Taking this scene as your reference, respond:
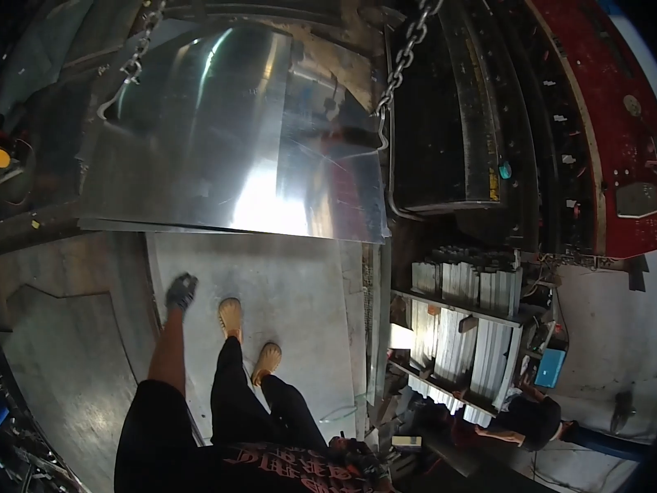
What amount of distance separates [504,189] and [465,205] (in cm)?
22.6

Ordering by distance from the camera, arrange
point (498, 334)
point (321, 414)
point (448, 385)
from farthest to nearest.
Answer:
point (321, 414)
point (448, 385)
point (498, 334)

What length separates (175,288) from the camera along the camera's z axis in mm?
571

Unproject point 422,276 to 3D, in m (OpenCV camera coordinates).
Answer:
(0.613, 0.190, 1.551)

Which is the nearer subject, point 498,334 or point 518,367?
point 498,334

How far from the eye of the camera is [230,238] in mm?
1173

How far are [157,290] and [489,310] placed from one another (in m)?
1.68

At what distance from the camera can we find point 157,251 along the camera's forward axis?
1038mm

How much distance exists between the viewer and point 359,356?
1613 mm

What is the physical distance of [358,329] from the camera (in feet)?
5.30

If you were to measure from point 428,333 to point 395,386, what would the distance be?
72.2 cm

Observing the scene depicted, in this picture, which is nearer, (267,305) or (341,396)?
(267,305)

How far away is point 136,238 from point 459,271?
166.1cm

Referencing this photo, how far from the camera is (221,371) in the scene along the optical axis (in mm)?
819

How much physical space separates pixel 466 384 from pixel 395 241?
1.09 m

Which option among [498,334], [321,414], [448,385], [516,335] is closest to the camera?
[516,335]

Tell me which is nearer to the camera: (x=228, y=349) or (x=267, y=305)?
(x=228, y=349)

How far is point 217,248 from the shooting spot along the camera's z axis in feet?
3.81

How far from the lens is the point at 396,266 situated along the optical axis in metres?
1.72

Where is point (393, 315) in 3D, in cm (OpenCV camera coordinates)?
(46.7, 48.9, 171.1)

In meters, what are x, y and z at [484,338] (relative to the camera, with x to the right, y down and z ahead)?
(0.842, 0.486, 1.100)

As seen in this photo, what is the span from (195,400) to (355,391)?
1107 millimetres

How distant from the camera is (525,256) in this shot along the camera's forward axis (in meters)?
1.32
